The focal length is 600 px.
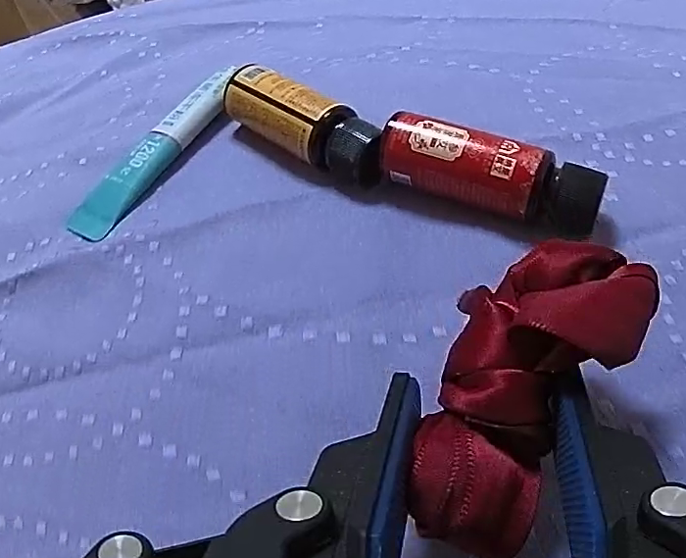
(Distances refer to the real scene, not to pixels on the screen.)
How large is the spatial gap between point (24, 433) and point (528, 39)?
0.842 feet

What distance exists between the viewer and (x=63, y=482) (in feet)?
0.466

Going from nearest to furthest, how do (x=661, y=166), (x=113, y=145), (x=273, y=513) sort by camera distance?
(x=273, y=513), (x=661, y=166), (x=113, y=145)

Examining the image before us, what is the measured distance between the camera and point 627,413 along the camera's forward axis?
13.3cm

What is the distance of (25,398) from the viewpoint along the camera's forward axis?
0.527 ft

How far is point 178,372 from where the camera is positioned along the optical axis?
0.529 feet

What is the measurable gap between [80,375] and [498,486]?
4.87 inches

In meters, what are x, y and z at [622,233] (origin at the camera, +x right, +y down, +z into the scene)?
(0.086, -0.014, 0.171)

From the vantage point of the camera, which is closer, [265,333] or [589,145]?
[265,333]

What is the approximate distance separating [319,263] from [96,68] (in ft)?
0.645

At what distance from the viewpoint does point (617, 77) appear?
22.7 centimetres

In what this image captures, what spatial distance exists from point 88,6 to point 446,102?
498mm

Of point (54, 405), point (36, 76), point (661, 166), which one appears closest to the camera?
point (54, 405)

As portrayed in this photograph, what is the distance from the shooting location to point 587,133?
0.669ft

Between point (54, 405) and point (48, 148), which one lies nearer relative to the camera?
point (54, 405)

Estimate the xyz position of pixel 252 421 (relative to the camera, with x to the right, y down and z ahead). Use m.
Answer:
(-0.024, 0.035, 0.148)

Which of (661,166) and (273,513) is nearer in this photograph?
(273,513)

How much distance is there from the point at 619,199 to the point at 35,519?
0.657 feet

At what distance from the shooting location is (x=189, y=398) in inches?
6.10

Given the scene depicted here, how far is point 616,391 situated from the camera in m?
0.138

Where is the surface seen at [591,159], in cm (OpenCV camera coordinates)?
(8.6, -4.2, 19.5)

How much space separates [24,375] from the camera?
0.166m

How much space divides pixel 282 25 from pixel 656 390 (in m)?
0.244
